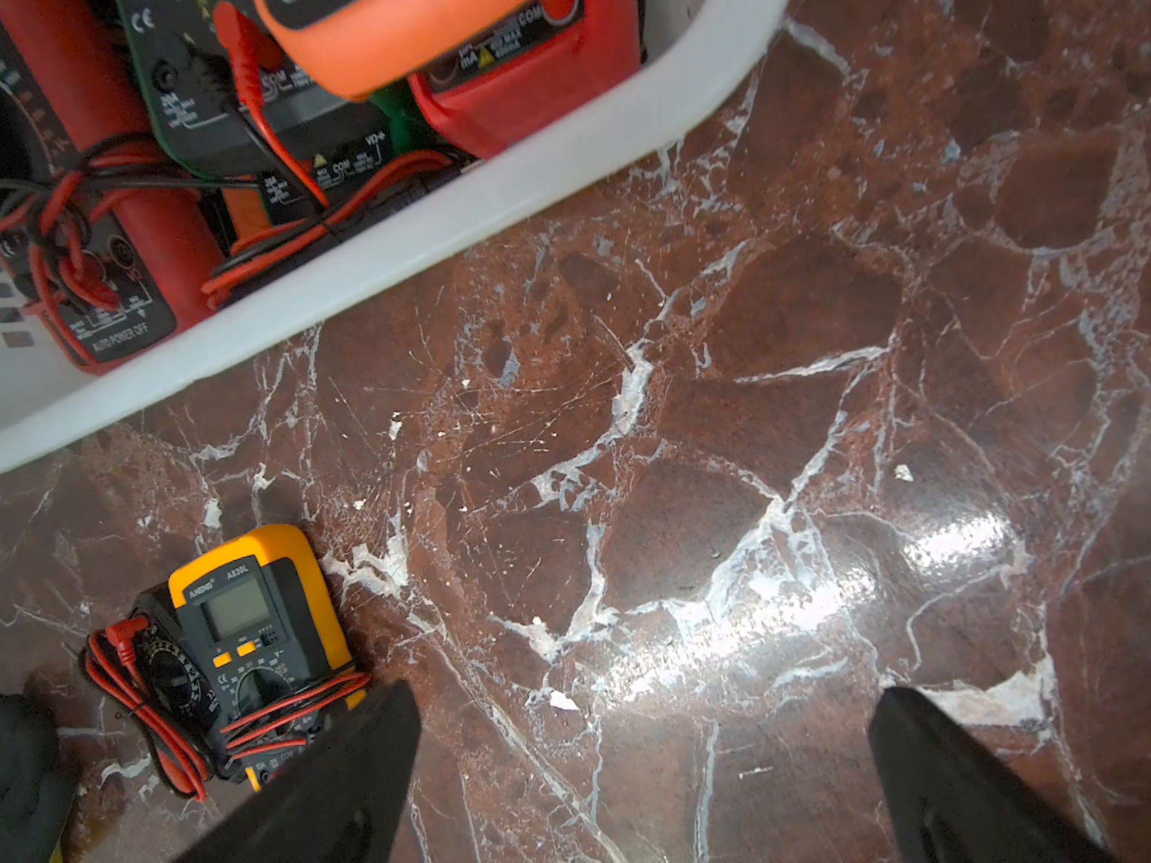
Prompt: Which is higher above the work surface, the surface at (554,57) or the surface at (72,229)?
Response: surface at (72,229)

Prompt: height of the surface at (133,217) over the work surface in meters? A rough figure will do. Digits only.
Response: 0.08

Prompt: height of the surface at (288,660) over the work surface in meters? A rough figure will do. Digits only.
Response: 0.04

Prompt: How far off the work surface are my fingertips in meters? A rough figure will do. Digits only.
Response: 0.13

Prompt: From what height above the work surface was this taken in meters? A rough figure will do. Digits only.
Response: 0.21

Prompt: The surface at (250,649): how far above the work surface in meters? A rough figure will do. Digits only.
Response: 0.04

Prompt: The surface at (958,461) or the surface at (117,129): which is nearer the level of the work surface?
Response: surface at (958,461)

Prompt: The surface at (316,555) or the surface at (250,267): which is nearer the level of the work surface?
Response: surface at (316,555)

